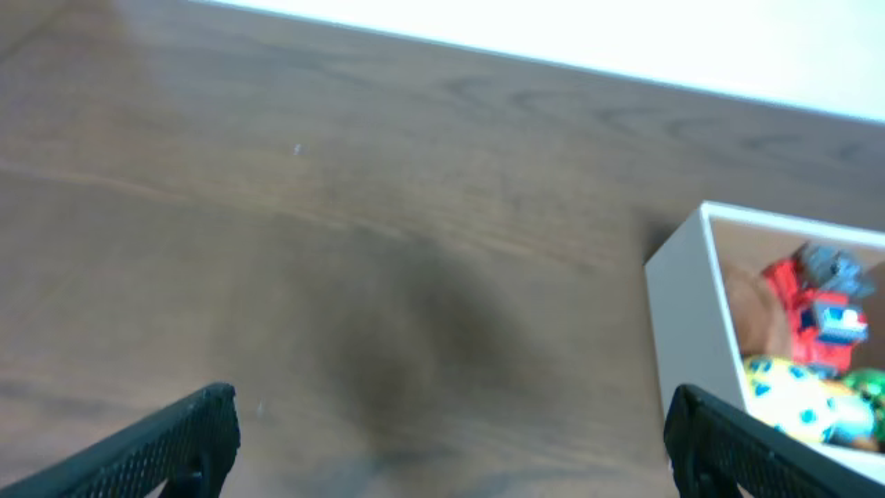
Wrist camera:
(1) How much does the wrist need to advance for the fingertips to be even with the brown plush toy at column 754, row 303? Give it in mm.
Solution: 214 mm
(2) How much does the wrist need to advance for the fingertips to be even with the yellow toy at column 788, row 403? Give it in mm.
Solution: 147 mm
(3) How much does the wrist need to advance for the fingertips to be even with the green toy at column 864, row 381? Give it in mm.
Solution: 199 mm
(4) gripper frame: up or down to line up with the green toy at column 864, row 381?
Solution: down
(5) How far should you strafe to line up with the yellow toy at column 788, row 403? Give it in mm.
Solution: right: 224 mm
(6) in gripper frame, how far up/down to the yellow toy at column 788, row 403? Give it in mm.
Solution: down: 145 mm
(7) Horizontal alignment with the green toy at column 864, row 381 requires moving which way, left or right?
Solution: right
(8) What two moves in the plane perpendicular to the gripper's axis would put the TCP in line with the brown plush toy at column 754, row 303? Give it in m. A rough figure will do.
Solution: right: 0.23 m / down: 0.11 m
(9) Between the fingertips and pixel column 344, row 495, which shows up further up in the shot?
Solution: the fingertips
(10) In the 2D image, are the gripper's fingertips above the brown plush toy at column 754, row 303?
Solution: no
